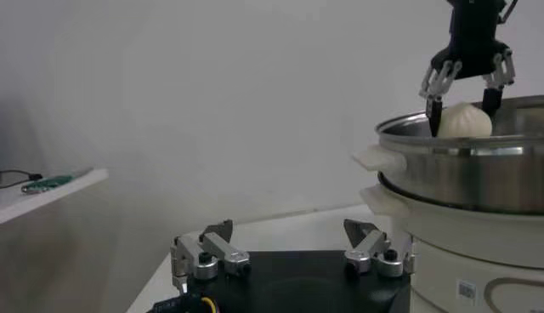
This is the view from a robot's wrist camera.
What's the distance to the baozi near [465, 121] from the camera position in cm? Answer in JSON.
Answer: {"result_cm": 39.9}
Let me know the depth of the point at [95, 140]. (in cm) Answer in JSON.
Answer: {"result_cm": 71.5}
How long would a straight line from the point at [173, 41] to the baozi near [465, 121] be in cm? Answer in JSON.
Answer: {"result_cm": 60.7}
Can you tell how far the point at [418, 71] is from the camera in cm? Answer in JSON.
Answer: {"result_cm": 63.1}
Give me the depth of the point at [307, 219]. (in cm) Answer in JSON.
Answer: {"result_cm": 67.8}
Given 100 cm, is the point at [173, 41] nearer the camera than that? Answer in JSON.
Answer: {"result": true}
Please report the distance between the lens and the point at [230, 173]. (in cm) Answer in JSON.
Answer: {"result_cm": 71.3}
